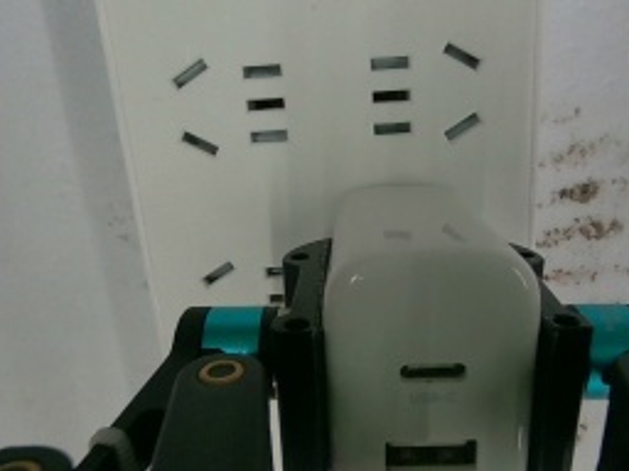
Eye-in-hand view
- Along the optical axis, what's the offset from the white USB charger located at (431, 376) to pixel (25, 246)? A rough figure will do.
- It's 8 cm farther away.
